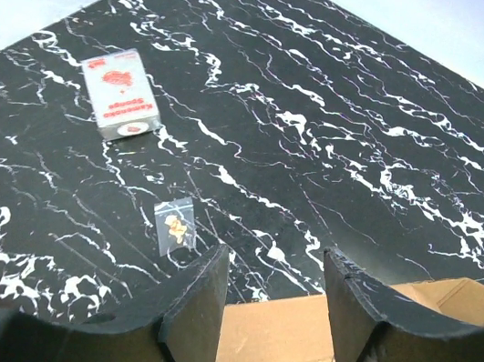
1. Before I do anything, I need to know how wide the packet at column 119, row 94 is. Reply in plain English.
Around 0.068 m, I'd say.
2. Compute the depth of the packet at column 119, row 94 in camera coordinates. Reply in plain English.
Looks like 0.414 m.
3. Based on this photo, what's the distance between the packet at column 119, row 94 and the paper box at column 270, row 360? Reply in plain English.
Estimated: 0.347 m.
